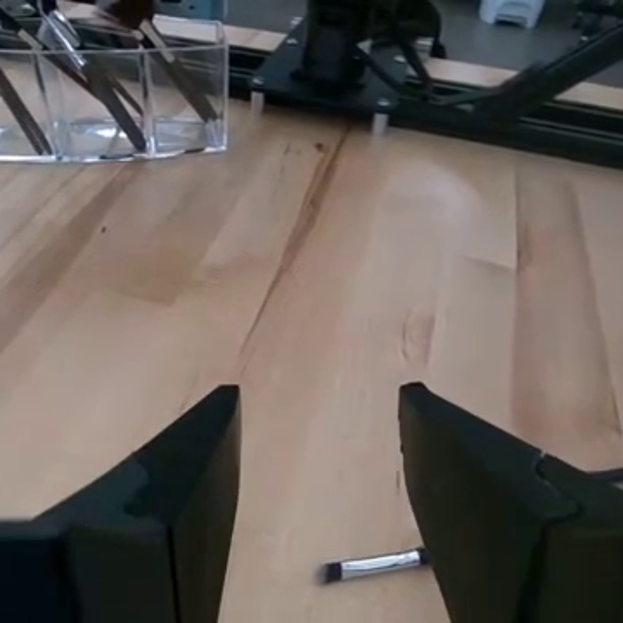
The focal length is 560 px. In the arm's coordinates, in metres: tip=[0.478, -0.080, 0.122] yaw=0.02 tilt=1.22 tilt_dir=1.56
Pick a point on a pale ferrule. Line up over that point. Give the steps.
Pale ferrule: at (379, 566)
Going straight down, the gripper lands: below the picture
Error right in the picture ≈ 0.042 m
Error up in the picture ≈ 0.028 m
Picture right, in the arm's axes = (cos(yaw), sin(yaw)) = (cos(0.02), sin(0.02)) = (1.000, 0.020)
Picture up, in the arm's axes = (-sin(yaw), cos(yaw)) = (-0.020, 1.000)
Move = error right × picture right + error up × picture up = 0.042 × (1.000, 0.020) + 0.028 × (-0.020, 1.000) = (0.041, 0.029) m
Target = tip + move = (0.478, -0.080) + (0.041, 0.029) = (0.519, -0.051) m
Length of the move = √(0.041² + 0.029²) = 0.050 m
Lined up already (within 0.02 m)? 0.050 ≥ 0.02, so no
